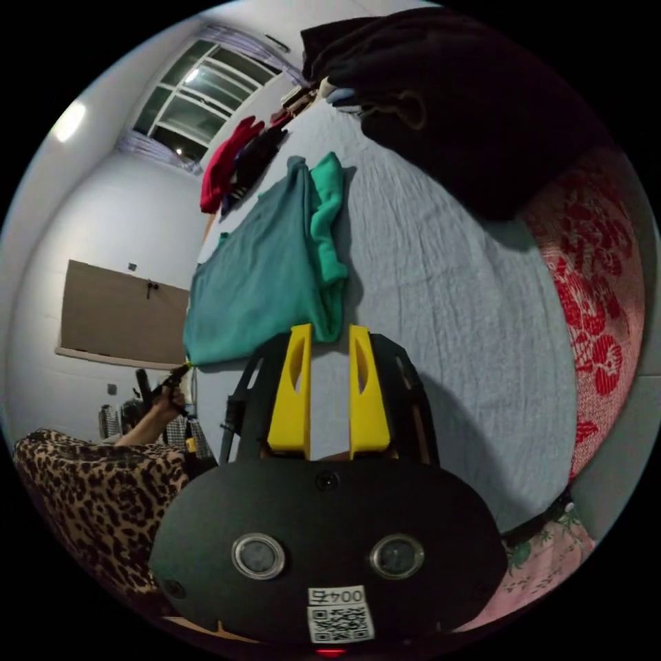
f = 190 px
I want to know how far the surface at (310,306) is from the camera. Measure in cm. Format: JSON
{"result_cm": 20.3}
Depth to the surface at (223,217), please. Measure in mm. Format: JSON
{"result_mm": 659}
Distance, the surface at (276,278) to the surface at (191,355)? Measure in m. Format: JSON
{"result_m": 0.420}
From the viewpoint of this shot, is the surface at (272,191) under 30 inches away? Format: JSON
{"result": true}
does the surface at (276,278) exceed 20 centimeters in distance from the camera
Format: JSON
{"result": true}
